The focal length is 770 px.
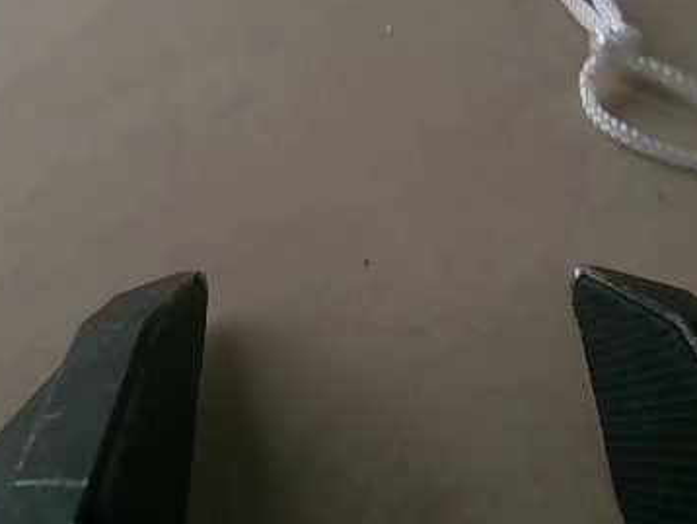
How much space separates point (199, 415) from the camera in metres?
0.10

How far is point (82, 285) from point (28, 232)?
1.5cm

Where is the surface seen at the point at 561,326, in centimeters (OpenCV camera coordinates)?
(3.0, 0.9, 11.0)

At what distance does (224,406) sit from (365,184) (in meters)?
0.04

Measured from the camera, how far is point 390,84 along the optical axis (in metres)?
0.14

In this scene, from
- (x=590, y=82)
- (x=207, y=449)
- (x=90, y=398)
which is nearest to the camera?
(x=90, y=398)

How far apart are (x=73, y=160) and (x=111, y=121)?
1.0cm

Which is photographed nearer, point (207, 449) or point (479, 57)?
point (207, 449)

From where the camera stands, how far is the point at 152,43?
14.4 centimetres

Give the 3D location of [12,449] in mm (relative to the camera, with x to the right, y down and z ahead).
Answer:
(-28, 16, 63)

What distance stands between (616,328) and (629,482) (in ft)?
0.06

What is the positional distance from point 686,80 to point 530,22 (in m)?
0.03

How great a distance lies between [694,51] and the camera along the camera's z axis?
0.463 feet

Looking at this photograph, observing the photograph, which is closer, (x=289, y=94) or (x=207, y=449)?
(x=207, y=449)

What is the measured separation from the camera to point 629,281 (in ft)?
0.30

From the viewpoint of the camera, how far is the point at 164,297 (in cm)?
8.4

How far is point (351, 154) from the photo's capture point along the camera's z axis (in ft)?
0.42

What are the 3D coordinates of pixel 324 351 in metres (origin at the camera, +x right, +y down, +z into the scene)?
(-0.004, 0.012, 0.107)

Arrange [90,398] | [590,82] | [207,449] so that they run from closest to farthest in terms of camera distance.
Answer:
[90,398], [207,449], [590,82]

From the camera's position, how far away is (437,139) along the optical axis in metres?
0.13

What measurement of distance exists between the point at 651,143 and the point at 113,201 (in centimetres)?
8.8

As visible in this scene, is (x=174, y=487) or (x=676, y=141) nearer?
(x=174, y=487)

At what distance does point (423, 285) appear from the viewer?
0.11 metres
